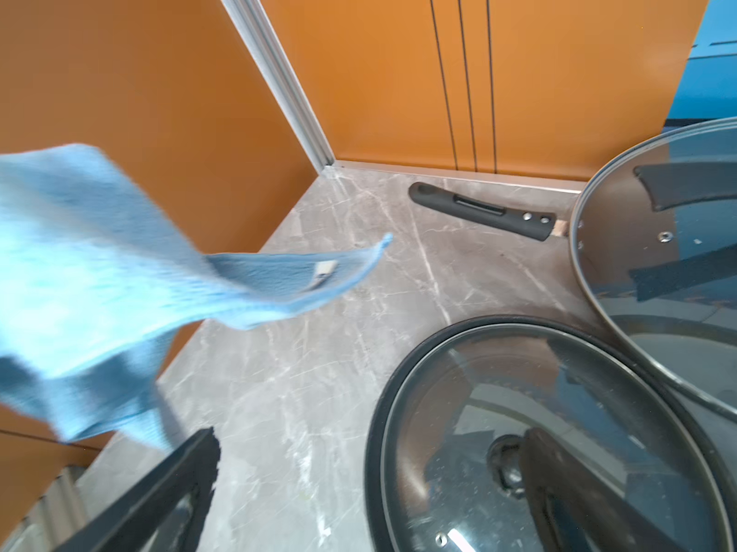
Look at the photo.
If the gripper's shell got scuffed by the lid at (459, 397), which side, right or left in the camera's view, would the scuff least likely be on?
Left
If the camera pans steadily, which direction, left or right, makes the light-blue cloth at (78, 278) drop out of view soonest?
Right
